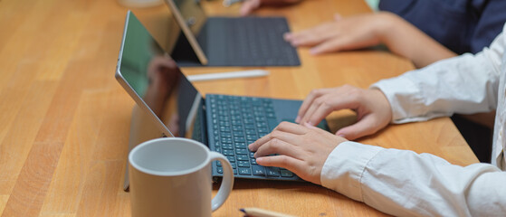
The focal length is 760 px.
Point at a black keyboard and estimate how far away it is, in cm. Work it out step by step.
Pixel: (247, 42)
Edges: (197, 37), (296, 50)
Span in the image = √((296 − 197)² + (50 − 37)²) = 100 px
Real span ≈ 20.1 cm
Depth = focal length × real span / span in the image = 760 × 20.1 / 100 = 152.8 cm
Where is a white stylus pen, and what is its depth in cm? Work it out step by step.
Pixel: (228, 75)
Edges: (187, 78), (268, 72)
Span in the image = √((268 − 187)² + (78 − 72)²) = 81 px
Real span ≈ 14.9 cm
Depth = focal length × real span / span in the image = 760 × 14.9 / 81 = 139.8 cm
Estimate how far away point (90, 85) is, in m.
1.347
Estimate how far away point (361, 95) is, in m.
1.236
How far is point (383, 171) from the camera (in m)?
1.074
